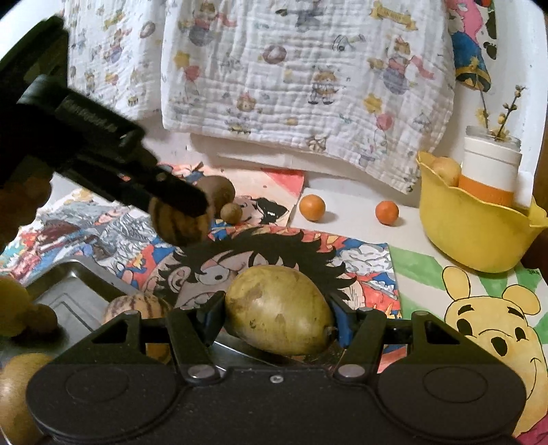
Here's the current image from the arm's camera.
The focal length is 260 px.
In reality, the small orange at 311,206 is 3.4 centimetres wide.
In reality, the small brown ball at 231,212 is 2.7 centimetres wide.
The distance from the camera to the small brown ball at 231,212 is 31.3 centimetres.
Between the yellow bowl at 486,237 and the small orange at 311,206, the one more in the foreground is the yellow bowl.
